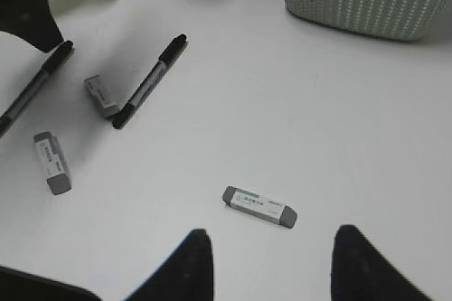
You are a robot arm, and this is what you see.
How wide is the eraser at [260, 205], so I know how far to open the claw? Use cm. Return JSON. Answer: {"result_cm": 1.8}
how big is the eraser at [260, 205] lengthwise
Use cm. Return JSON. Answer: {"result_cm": 6.4}
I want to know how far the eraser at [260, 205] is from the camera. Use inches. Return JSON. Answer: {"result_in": 14.1}
